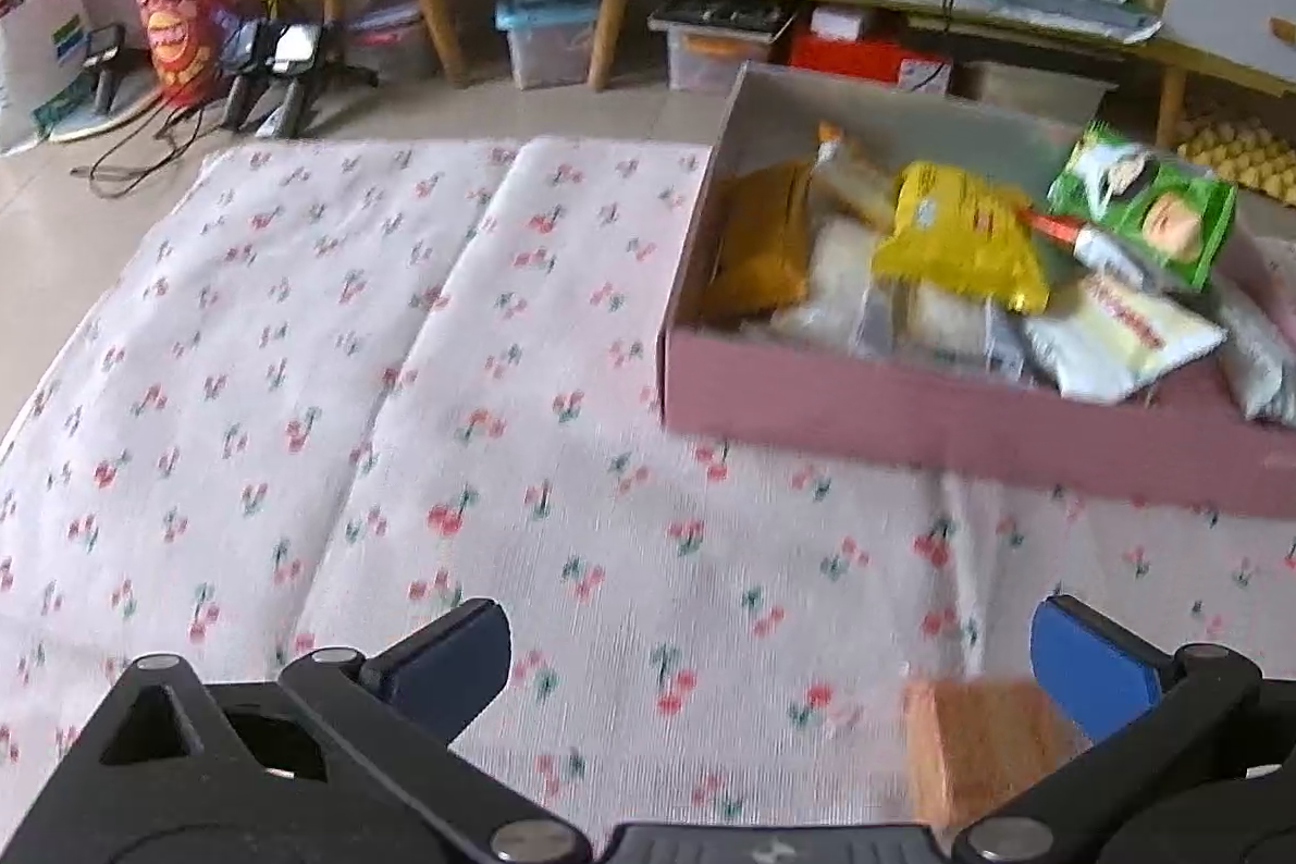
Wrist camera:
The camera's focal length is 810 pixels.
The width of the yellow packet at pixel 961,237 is 5.4 cm.
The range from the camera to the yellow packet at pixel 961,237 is 28.7 cm.
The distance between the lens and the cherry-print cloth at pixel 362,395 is 27.0 cm.
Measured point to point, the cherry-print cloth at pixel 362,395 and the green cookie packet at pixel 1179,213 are 32.4 cm apart.
